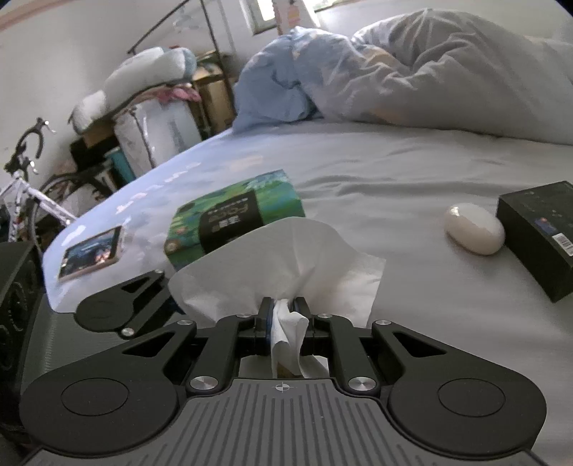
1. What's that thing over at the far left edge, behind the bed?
It's part of a bicycle, with its handlebar showing.
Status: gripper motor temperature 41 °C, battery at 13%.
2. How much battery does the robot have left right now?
The battery is at 13%.
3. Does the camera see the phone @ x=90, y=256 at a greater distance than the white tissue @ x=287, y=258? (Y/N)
Y
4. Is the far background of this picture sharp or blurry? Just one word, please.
Blurry
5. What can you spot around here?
I can see a white tissue held by black gripper fingers, a green and black box, a phone, a black box, a pale rounded object, rumpled bedding and part of a bike.
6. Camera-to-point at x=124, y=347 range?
64 mm
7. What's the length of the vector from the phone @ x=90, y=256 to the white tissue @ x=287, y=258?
393 mm
